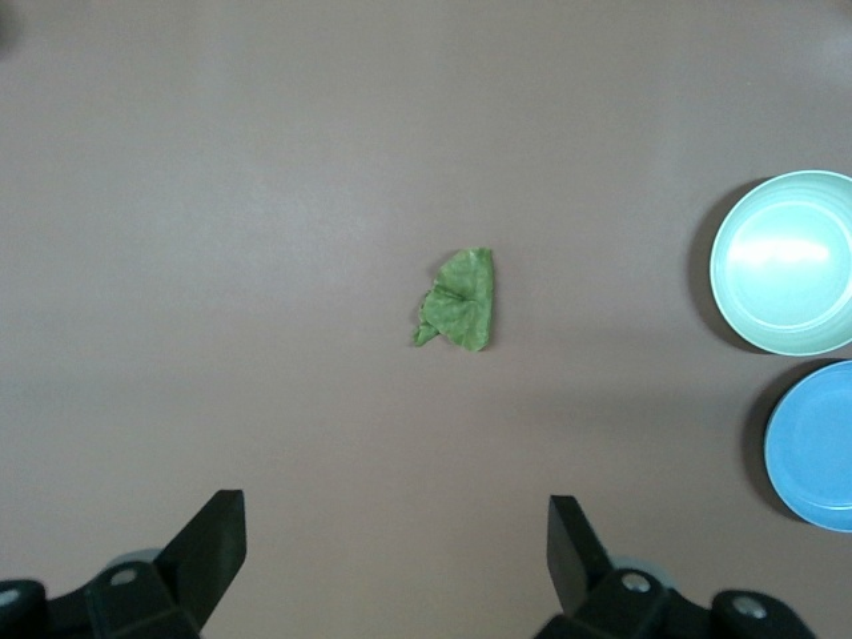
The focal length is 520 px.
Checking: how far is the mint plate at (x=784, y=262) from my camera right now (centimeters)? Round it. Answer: It's about 57 cm away.
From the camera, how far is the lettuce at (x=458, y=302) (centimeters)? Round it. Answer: Around 57 cm.
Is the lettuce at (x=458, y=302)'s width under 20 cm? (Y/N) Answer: Y
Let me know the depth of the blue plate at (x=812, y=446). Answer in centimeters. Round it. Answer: Approximately 58 cm.
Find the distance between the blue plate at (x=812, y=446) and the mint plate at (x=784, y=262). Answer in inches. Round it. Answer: It comes to 8 in.
